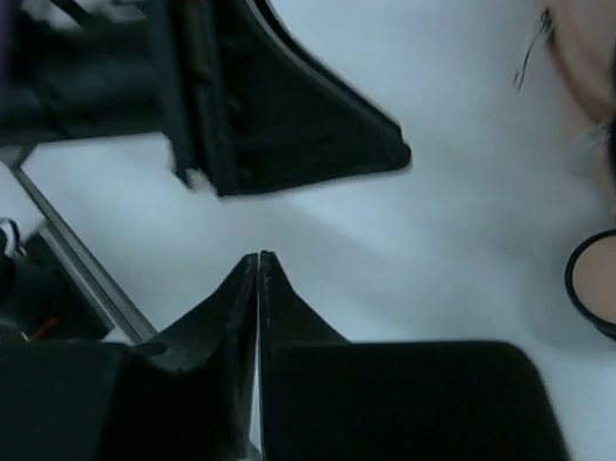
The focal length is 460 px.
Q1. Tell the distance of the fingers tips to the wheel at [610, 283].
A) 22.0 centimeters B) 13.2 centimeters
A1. A

